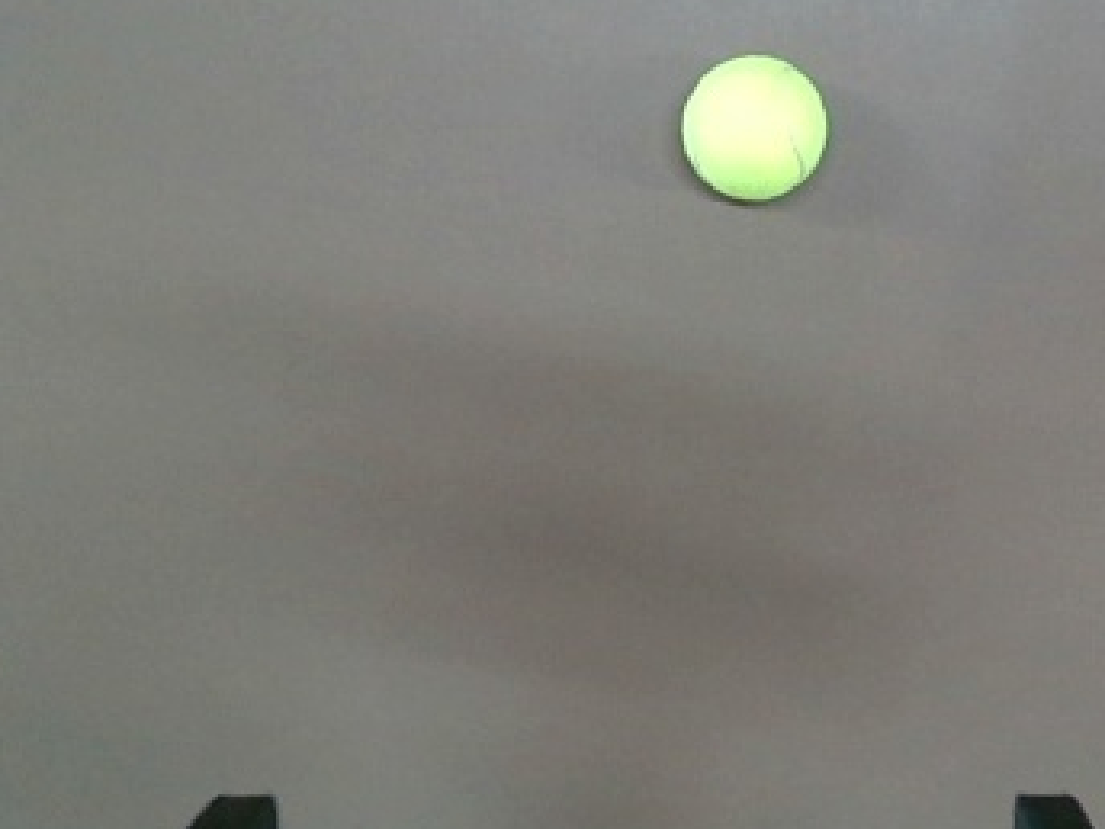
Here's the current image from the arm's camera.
Camera distance of the yellow-green tennis ball near <756, 133> (cm)?
Answer: 55.7
Quick one: is the yellow-green tennis ball near <756, 133> under 3 cm wide?
Answer: No.
